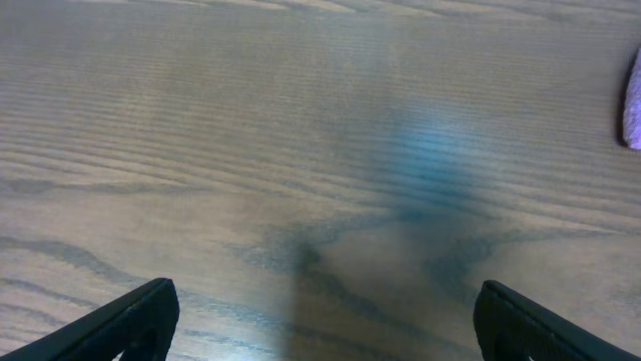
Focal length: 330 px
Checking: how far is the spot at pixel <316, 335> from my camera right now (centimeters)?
Approx. 17 cm
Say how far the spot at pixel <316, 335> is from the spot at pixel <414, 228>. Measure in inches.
Approx. 3 in
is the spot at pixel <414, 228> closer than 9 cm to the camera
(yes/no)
No
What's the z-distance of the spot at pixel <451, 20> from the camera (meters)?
Approx. 0.27 m
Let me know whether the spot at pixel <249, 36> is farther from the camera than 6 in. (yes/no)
Yes
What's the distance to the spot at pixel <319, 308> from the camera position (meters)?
Approx. 0.18 m
